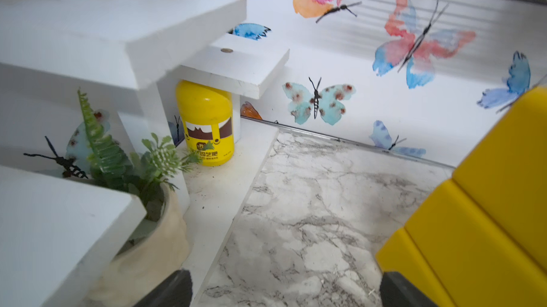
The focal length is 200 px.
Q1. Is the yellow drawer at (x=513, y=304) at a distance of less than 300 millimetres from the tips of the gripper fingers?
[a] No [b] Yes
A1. [b] Yes

